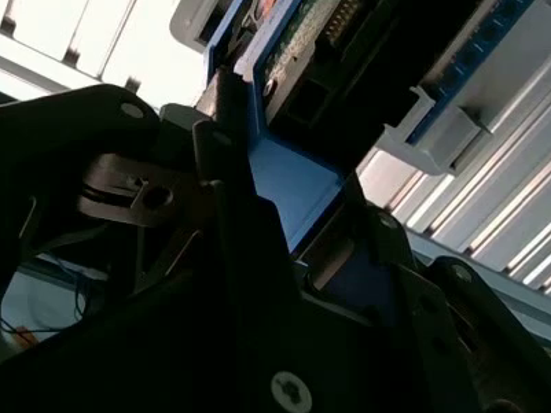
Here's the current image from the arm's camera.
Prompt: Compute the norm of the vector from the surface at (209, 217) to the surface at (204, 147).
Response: about 0.021 meters

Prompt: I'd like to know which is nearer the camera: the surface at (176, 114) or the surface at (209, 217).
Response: the surface at (209, 217)

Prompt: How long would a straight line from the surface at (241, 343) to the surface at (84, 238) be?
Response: about 0.051 meters

